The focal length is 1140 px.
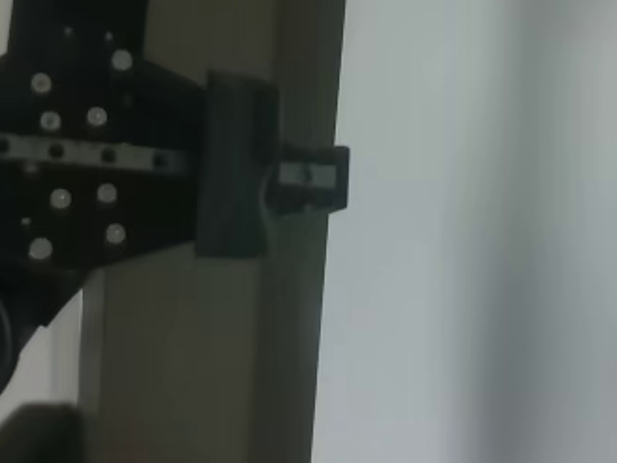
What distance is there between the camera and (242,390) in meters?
1.194

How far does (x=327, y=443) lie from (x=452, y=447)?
23.9 cm

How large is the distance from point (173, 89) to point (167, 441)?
35.69 inches

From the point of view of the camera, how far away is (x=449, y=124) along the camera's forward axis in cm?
64.5

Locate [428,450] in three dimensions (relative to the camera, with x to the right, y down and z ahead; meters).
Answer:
(0.069, 0.125, 0.664)

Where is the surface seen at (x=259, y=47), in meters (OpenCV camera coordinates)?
(-0.051, -0.193, 1.187)

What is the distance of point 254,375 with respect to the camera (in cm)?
119.1

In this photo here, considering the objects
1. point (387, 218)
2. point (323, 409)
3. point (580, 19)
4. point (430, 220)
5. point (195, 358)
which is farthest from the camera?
point (195, 358)

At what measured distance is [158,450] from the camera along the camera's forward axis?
3.912 feet

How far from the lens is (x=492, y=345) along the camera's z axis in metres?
0.584

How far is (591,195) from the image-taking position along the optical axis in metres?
0.493

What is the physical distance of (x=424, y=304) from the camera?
26.47 inches

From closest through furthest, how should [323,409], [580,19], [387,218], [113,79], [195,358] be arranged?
1. [113,79]
2. [580,19]
3. [387,218]
4. [323,409]
5. [195,358]

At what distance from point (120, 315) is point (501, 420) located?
631 millimetres

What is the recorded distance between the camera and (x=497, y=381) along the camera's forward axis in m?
0.576

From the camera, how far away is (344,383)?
0.818m

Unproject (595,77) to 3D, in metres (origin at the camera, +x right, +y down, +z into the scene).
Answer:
(0.125, -0.067, 0.492)

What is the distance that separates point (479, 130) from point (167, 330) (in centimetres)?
61.4

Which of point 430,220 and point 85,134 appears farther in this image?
point 430,220

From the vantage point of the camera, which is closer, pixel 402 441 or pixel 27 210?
pixel 27 210

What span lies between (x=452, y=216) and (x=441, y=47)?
0.331 feet

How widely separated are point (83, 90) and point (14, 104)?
0.019 metres
